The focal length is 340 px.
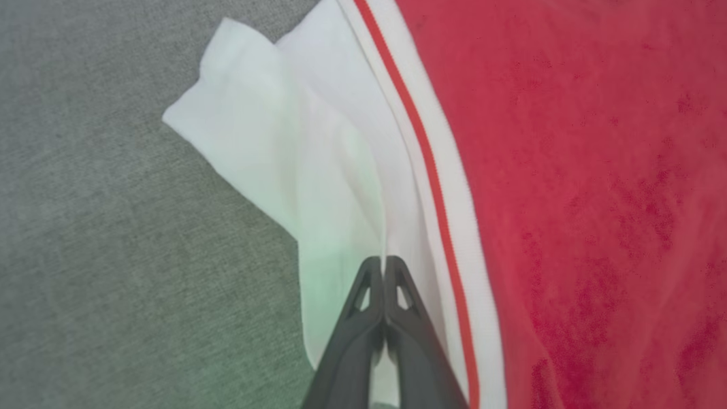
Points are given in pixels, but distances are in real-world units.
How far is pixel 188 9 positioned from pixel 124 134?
59 millimetres

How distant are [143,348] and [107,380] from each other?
0.018m

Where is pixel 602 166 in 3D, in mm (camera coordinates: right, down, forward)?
(99, -16, 132)

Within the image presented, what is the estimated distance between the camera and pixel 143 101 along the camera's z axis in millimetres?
143

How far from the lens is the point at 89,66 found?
0.472 feet

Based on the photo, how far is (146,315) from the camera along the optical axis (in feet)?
0.434

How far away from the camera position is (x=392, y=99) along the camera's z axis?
0.430 ft

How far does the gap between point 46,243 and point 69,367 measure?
0.049 m

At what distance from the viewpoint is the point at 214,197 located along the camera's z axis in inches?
5.32

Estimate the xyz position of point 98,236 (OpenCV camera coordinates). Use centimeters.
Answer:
(-10.4, 1.3, 13.6)

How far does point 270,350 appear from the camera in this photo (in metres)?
0.131

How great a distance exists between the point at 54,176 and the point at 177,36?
75 millimetres

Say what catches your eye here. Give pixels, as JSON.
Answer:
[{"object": "white sleeve", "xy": [273, 137]}]

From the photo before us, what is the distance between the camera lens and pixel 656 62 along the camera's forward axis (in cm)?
14.1

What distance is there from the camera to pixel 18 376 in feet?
0.425
